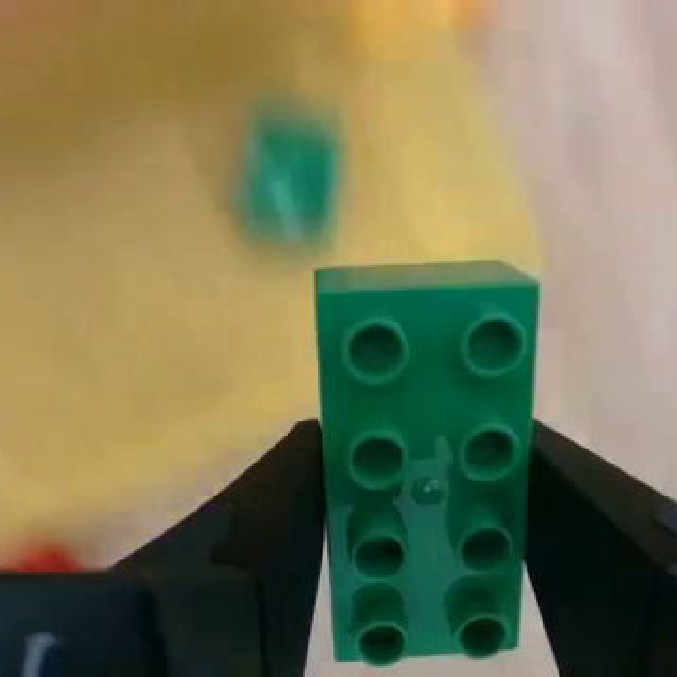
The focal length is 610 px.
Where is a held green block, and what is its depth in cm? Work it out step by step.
Pixel: (422, 461)
Opposite edges: (325, 467), (526, 459)
Size in the image = sqrt((526 - 325)^2 + (467 - 459)^2) = 201 px
True size: about 2.9 cm
Distance = focal length * true size / size in the image = 610 * 2.9 / 201 = 8.8 cm
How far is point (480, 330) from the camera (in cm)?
8.3
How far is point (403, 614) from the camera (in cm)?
9.5
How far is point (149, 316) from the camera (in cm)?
21.5
